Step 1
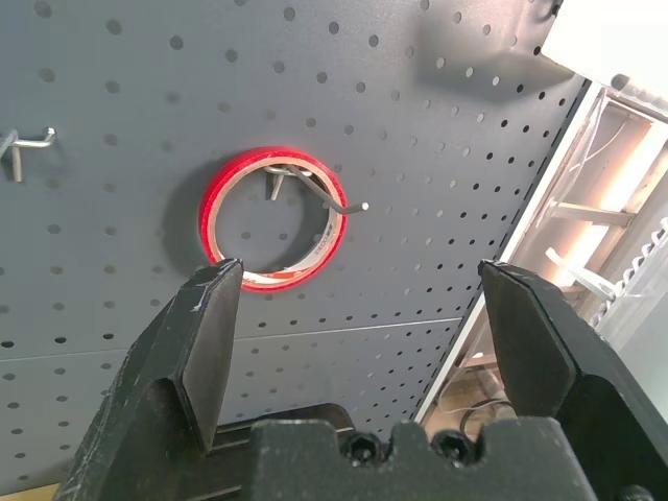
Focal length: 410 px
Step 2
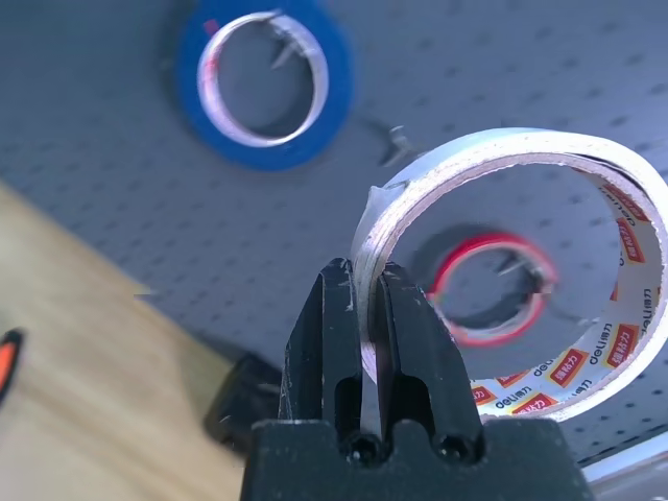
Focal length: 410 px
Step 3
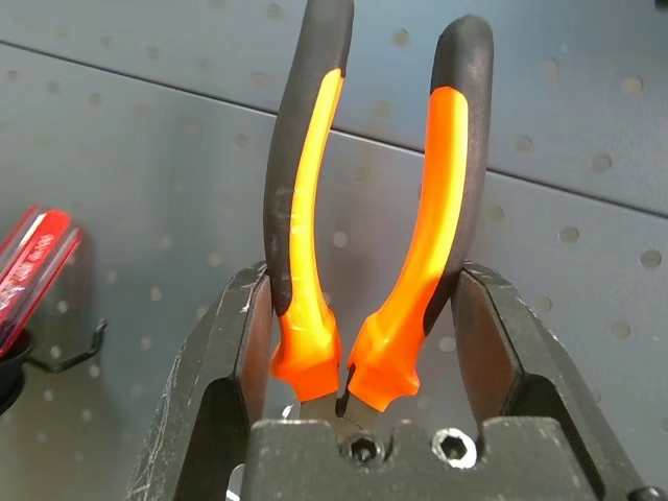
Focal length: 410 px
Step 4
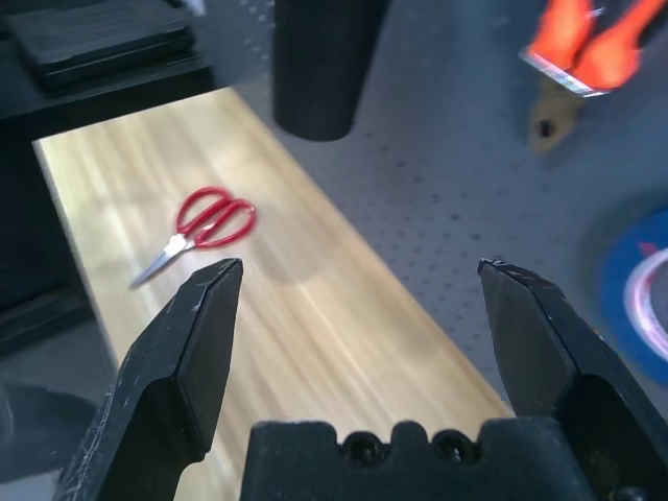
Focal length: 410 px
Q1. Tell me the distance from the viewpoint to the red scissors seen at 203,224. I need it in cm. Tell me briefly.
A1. Its depth is about 49.5 cm.

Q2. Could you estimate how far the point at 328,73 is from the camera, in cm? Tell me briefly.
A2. The point at 328,73 sits about 25.3 cm away.

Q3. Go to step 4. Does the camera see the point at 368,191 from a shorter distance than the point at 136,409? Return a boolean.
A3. false

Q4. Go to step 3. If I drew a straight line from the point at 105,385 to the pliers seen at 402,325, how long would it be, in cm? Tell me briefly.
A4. Around 16.0 cm, point to point.

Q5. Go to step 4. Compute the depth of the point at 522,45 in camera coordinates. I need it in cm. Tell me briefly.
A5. It's about 23.9 cm away.

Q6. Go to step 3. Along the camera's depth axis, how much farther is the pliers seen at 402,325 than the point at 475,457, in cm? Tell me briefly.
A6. 5.1 cm more distance.

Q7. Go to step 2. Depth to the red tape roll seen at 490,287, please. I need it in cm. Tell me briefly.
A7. 32.1 cm from the camera.

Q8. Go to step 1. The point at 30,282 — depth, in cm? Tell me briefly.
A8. It's roughly 21.4 cm from the lens.

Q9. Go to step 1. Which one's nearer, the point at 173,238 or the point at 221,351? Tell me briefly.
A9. The point at 221,351 is closer to the camera.

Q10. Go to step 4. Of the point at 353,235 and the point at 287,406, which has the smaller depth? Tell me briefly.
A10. Looks like the point at 287,406.

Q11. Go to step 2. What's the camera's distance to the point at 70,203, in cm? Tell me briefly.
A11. The depth is 34.6 cm.

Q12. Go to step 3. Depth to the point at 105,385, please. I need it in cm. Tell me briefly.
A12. Around 19.9 cm.

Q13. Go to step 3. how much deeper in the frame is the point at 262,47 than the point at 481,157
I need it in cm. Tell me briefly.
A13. 4.8 cm more distance.

